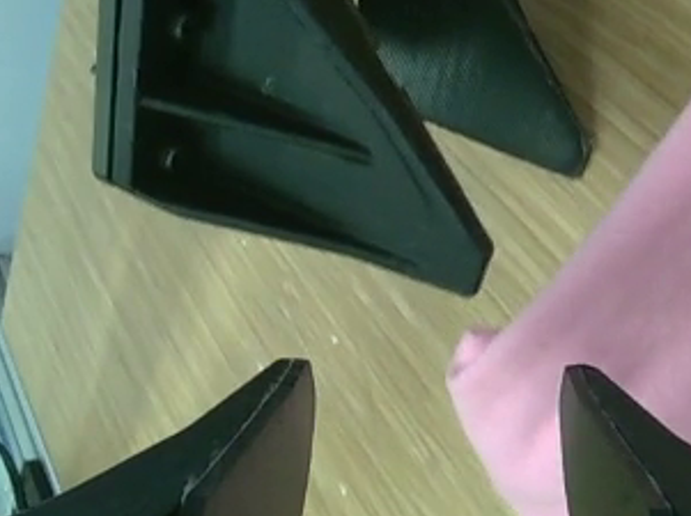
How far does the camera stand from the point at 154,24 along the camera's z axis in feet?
0.596

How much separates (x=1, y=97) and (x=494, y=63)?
1.832 ft

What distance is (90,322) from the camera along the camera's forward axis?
58.4 cm

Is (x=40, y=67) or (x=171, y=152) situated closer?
(x=171, y=152)

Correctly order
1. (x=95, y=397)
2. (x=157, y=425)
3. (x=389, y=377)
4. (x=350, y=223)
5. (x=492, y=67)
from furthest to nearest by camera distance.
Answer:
(x=95, y=397) → (x=157, y=425) → (x=389, y=377) → (x=492, y=67) → (x=350, y=223)

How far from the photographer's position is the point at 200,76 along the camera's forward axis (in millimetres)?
195

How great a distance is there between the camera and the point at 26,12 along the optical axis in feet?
2.229

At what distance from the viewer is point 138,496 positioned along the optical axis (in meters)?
0.089

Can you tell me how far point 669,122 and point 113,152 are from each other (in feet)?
0.450

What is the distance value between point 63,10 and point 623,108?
1.507 ft

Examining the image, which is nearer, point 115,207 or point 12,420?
point 115,207

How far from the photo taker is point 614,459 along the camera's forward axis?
3.87 inches

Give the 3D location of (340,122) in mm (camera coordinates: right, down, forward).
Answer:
(-1, -28, 186)

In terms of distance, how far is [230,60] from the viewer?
19.2 centimetres

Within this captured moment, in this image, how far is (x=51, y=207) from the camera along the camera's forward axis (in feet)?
2.078

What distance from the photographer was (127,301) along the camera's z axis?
533 millimetres

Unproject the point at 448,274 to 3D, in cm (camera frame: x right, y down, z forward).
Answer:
(2.2, 0.3, 19.2)

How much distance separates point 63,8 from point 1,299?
0.913 feet

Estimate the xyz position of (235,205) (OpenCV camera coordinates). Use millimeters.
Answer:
(-24, -11, 201)

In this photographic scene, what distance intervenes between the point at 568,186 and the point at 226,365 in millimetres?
226

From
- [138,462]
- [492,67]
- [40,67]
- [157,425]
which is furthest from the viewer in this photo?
[40,67]

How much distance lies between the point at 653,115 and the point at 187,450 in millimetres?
173

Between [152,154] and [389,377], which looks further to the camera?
[389,377]
